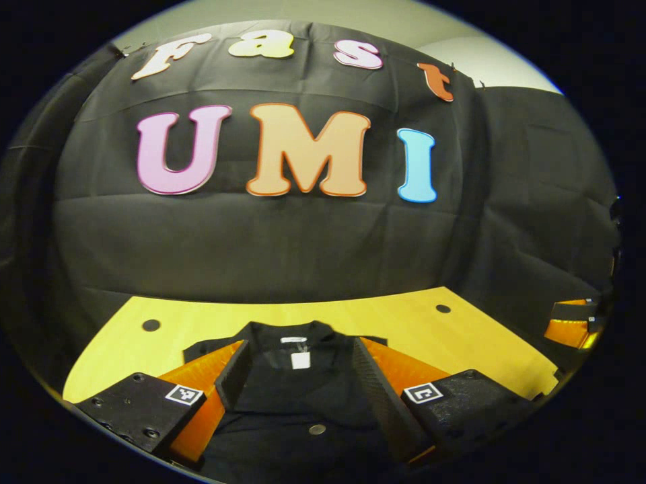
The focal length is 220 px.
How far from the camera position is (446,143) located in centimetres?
59.7

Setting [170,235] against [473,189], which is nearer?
[170,235]

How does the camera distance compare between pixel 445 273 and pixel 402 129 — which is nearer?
pixel 402 129

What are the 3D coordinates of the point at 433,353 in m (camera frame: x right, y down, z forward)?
(0.258, 0.279, 0.370)

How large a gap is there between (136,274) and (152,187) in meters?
0.313

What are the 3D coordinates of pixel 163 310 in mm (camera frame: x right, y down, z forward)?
(-414, 206, 417)

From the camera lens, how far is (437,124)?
22.56 inches

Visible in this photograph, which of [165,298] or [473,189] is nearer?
[165,298]

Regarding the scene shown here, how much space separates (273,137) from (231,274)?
444 millimetres

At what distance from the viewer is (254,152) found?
485 millimetres

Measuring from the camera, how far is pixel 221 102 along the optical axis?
42.1 centimetres

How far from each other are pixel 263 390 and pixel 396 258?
567 mm

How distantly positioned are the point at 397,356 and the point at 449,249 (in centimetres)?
74.9

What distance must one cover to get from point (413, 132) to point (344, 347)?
708mm

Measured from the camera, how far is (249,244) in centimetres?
54.8

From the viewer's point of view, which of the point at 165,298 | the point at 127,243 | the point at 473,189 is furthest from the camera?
the point at 473,189

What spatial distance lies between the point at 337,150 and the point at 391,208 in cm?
25.1

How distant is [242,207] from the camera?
0.515 meters

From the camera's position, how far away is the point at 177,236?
485 millimetres

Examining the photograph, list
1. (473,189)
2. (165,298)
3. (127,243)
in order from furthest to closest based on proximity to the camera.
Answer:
(473,189) → (165,298) → (127,243)

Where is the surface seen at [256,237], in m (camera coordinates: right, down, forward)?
(-0.176, -0.014, 0.548)

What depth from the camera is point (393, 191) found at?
0.601m

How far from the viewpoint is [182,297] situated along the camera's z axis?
533mm
